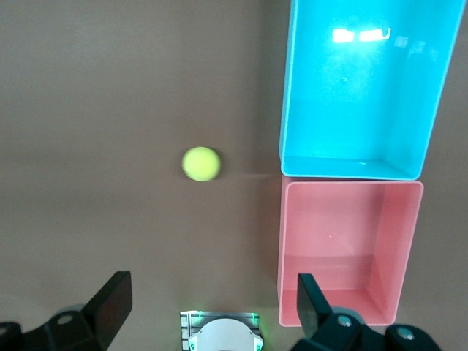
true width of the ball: 7.5 centimeters
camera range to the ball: 54.0 centimeters
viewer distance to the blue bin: 51.9 centimeters
